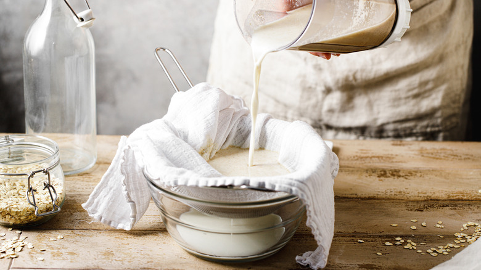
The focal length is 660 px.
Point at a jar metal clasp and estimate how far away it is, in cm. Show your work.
Position in the image: (45, 186)
Edge pixels: (36, 171), (49, 214)
Size in the image = √((49 − 36)² + (214 − 171)²) = 45 px
Real size ≈ 6.4 cm
Distance = focal length × real size / size in the image = 660 × 6.4 / 45 = 93.9 cm
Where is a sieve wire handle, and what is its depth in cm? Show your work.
Position in the image: (167, 71)
Edge pixels: (157, 47), (190, 87)
Size in the image = √((190 − 157)² + (87 − 47)²) = 52 px
Real size ≈ 8.6 cm
Distance = focal length × real size / size in the image = 660 × 8.6 / 52 = 109.2 cm
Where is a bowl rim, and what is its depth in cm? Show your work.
Position in the image: (225, 203)
Edge pixels: (147, 182), (296, 198)
Size in the image = √((296 − 147)² + (198 − 182)²) = 150 px
Real size ≈ 18.8 cm
Distance = focal length × real size / size in the image = 660 × 18.8 / 150 = 82.7 cm
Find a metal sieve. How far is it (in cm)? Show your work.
Position in the image: (222, 193)
Edge pixels: (155, 49), (246, 217)
Size in the image = √((246 − 155)² + (217 − 49)²) = 191 px
Real size ≈ 23.8 cm
Distance = focal length × real size / size in the image = 660 × 23.8 / 191 = 82.2 cm
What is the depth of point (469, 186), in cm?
112.3
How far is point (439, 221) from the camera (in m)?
0.99
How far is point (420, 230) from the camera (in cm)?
96.8
